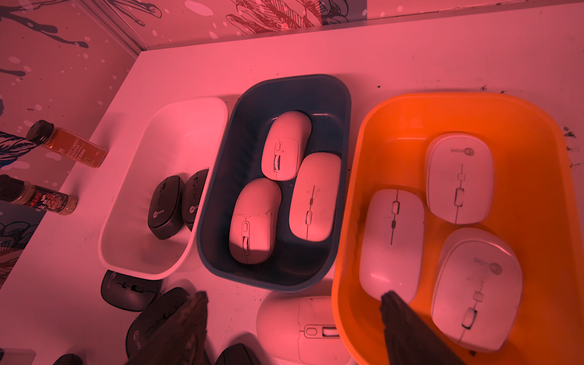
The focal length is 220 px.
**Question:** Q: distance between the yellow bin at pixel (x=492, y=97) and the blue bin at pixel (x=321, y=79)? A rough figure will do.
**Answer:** about 18 centimetres

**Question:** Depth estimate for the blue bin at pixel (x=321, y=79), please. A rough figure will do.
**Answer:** about 28 centimetres

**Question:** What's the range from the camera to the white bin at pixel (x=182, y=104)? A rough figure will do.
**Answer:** about 37 centimetres

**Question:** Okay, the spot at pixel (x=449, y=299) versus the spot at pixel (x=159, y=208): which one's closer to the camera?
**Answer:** the spot at pixel (x=449, y=299)

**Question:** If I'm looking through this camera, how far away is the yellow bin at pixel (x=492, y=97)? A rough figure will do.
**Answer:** about 21 centimetres

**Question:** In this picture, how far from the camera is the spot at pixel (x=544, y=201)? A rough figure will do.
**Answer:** about 18 centimetres

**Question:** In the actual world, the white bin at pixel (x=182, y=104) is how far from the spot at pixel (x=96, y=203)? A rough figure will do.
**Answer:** about 26 centimetres

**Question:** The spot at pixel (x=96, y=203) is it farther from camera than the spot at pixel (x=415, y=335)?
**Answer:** yes

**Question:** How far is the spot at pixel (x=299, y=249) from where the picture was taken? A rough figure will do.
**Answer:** about 28 centimetres

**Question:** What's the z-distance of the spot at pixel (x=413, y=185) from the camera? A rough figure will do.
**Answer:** about 26 centimetres

